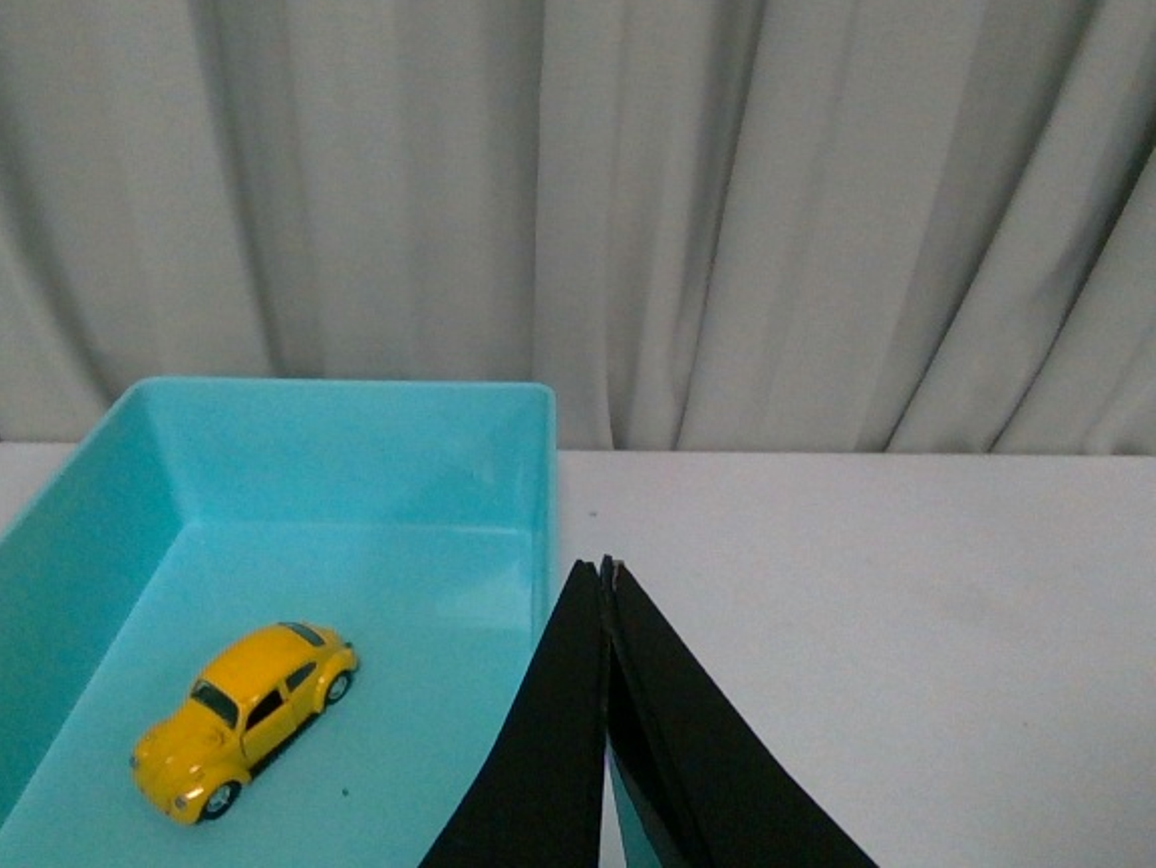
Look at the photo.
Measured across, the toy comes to 1.8 inches.
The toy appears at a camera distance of 13.9 inches.
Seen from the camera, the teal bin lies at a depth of 19.3 inches.
